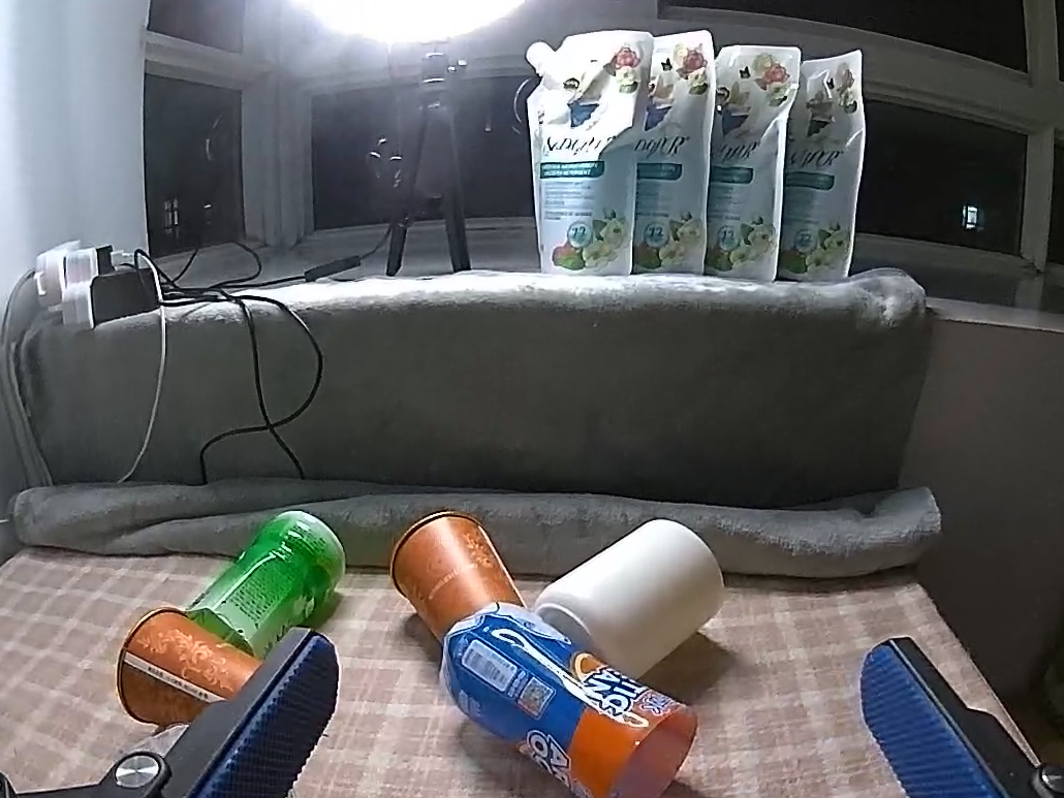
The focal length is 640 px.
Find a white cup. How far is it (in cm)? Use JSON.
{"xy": [651, 591], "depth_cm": 33.2}
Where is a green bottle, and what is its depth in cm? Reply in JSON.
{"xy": [289, 572], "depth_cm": 35.9}
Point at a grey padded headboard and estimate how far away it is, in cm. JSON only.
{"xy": [702, 390], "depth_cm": 44.7}
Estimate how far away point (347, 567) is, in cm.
45.0
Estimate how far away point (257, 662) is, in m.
0.286
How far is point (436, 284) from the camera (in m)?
0.436
